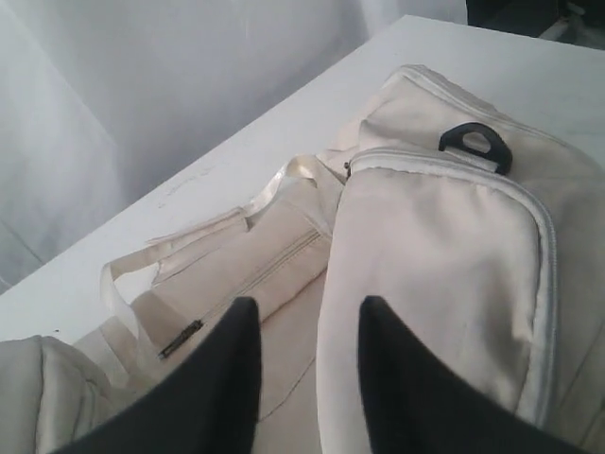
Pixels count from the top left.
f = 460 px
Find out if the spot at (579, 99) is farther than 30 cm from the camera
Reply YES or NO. YES.
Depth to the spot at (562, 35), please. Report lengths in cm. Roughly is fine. Approx. 137 cm.
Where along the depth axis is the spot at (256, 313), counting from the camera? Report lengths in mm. Approx. 109 mm.
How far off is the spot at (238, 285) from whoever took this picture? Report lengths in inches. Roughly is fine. Approx. 17 in.
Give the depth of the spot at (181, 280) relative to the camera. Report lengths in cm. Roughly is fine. Approx. 45 cm.
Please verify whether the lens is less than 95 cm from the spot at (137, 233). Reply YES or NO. YES.
